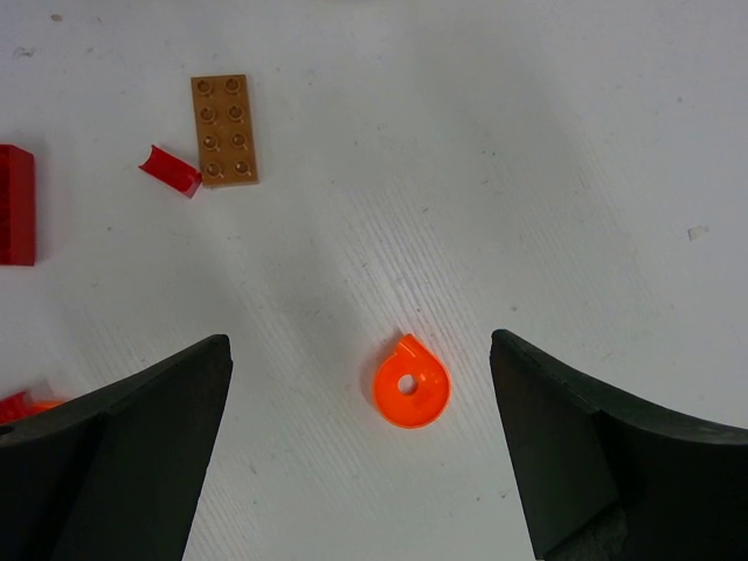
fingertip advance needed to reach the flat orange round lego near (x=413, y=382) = 56 millimetres.
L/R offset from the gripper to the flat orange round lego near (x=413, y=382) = Right: 28 millimetres.
